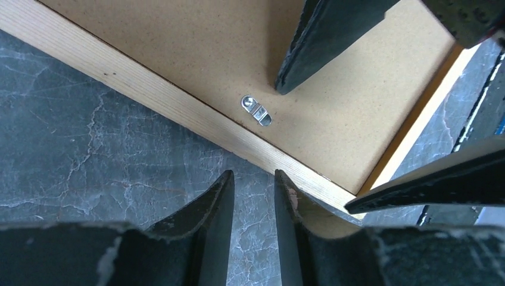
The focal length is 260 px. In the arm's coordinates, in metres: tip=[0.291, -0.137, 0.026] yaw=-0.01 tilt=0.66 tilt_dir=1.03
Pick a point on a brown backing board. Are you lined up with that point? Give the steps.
Brown backing board: pixel (211, 44)
Going straight down, the gripper lands at: (241, 163)
Error right in the picture ≈ -0.019 m
Error up in the picture ≈ 0.071 m
Picture right, in the arm's axes = (cos(yaw), sin(yaw)) = (cos(-0.01), sin(-0.01)) = (1.000, -0.010)
Picture up, in the arm's axes = (-sin(yaw), cos(yaw)) = (0.010, 1.000)
Move = error right × picture right + error up × picture up = -0.019 × (1.000, -0.010) + 0.071 × (0.010, 1.000) = (-0.018, 0.071) m
Target = tip + move = (0.291, -0.137) + (-0.018, 0.071) = (0.273, -0.066) m
Length of the move = √((-0.018)² + 0.071²) = 0.073 m
Lined up (within 0.02 m)? 0.073 ≥ 0.02, so no
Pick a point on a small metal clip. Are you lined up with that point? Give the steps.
Small metal clip: pixel (255, 108)
Going straight down, the gripper lands at: (241, 163)
Error right in the picture ≈ 0.006 m
Error up in the picture ≈ 0.037 m
Picture right, in the arm's axes = (cos(yaw), sin(yaw)) = (cos(-0.01), sin(-0.01)) = (1.000, -0.010)
Picture up, in the arm's axes = (-sin(yaw), cos(yaw)) = (0.010, 1.000)
Move = error right × picture right + error up × picture up = 0.006 × (1.000, -0.010) + 0.037 × (0.010, 1.000) = (0.006, 0.037) m
Target = tip + move = (0.291, -0.137) + (0.006, 0.037) = (0.297, -0.100) m
Length of the move = √(0.006² + 0.037²) = 0.037 m
Lined up (within 0.02 m)? 0.037 ≥ 0.02, so no
